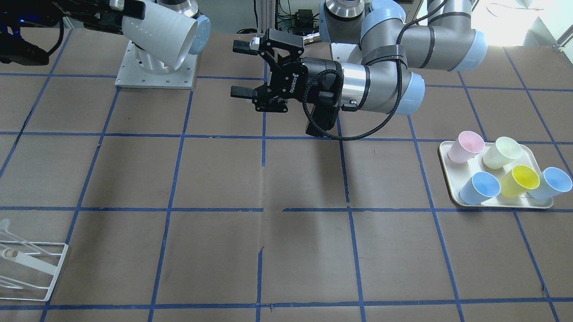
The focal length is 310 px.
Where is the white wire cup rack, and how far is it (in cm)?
(26, 260), 65.2 cm
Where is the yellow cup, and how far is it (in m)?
(521, 178), 0.884 m
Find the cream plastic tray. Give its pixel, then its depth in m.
(472, 183), 0.843 m
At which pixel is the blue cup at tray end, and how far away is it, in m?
(553, 180), 0.879 m
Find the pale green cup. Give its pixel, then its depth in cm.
(505, 150), 93.1 cm
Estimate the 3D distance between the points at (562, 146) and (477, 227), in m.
0.450
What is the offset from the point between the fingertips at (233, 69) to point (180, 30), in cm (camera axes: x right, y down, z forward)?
-5.9, -3.0, -8.1
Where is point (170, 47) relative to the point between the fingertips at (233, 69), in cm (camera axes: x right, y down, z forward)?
-7.3, -0.8, -7.7
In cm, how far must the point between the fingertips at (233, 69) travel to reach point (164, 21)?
12.3
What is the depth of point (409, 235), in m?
0.836
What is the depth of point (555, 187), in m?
0.850
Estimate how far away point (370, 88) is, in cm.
50.8
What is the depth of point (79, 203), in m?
0.834
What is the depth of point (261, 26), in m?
1.153
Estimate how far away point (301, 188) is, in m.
0.890
